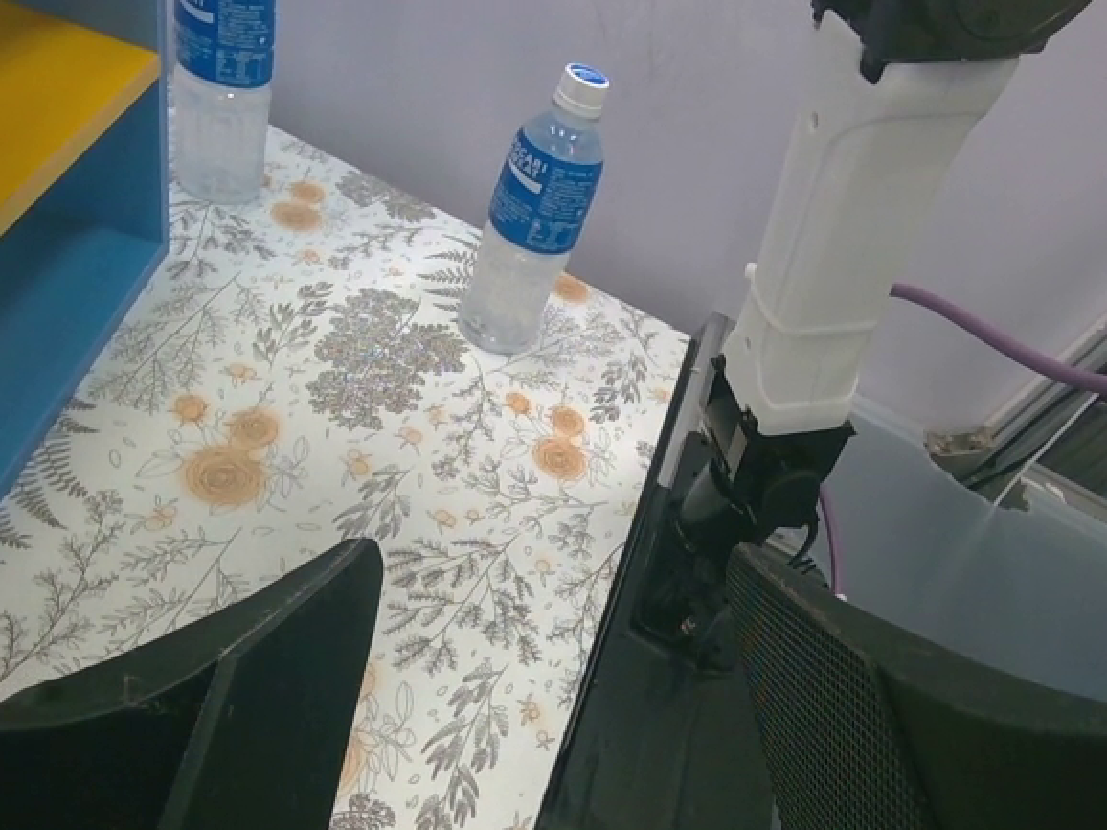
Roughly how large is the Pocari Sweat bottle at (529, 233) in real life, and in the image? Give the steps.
Actual size ~ 21.0 cm
Endpoints: (488, 350), (588, 68)
Apparent size = sqrt((588 - 488)**2 + (350 - 68)**2) = 299 px
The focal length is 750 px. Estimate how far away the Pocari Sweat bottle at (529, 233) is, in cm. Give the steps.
Depth = focal length * actual size / apparent size = 750 * 21.0 / 299 = 52.7 cm
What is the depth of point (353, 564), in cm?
13.3
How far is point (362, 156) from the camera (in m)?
0.723
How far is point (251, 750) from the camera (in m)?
0.090
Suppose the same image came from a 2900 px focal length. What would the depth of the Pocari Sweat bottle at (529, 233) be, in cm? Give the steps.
Depth = focal length * actual size / apparent size = 2900 * 21.0 / 299 = 203.7 cm
